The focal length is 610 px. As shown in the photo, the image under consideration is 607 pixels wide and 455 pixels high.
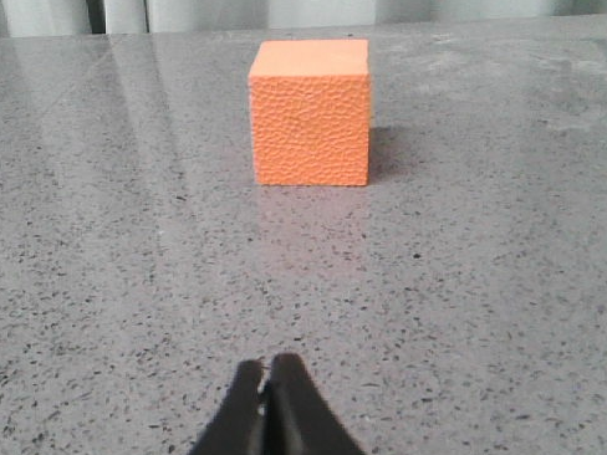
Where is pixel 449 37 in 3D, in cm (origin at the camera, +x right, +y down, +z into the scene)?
(13.2, -17.2, 57.2)

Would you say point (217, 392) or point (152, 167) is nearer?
point (217, 392)

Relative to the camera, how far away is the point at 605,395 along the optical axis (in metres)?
0.198

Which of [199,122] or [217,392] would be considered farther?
[199,122]

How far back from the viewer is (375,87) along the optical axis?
46.0cm

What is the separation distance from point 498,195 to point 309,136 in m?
0.098

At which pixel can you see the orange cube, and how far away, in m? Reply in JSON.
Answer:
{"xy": [311, 111], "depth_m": 0.304}

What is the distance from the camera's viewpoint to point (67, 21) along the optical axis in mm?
619

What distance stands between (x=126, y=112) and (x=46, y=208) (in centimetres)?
14.0

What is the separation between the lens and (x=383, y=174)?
1.103ft

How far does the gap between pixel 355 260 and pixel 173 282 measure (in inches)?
3.07

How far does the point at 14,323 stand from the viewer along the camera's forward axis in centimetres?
23.2

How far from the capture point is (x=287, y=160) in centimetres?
32.0

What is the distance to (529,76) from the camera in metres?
0.467

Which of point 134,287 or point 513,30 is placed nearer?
point 134,287

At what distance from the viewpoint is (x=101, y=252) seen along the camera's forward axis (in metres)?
0.273

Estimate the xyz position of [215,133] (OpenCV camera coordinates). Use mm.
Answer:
(-57, -61, 393)

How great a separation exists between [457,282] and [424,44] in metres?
0.359
